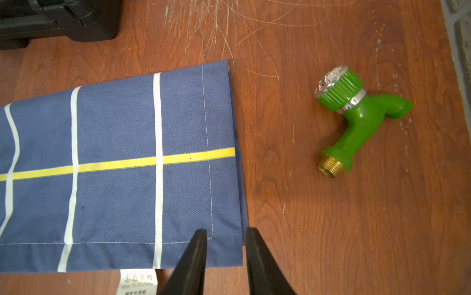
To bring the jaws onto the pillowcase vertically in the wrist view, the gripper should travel 8 centimetres down.
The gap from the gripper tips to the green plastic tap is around 16 centimetres.
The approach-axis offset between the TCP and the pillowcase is 5 centimetres.
